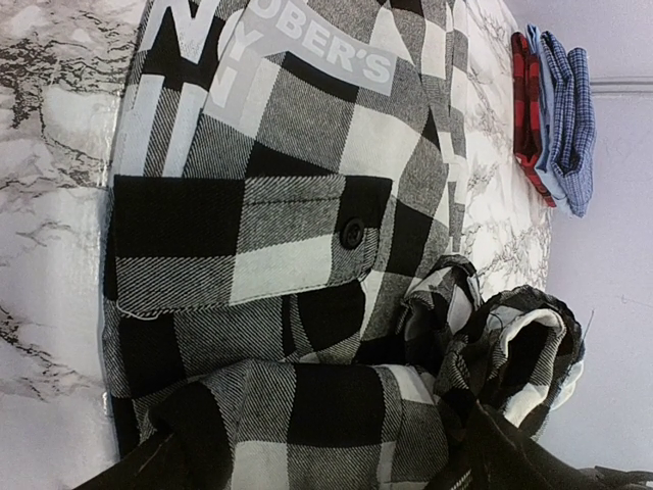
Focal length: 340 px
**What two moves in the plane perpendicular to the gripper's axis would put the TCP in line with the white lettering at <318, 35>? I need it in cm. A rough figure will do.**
1 centimeter to the left; 12 centimeters up.

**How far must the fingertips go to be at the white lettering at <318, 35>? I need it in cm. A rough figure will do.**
Approximately 16 centimeters.

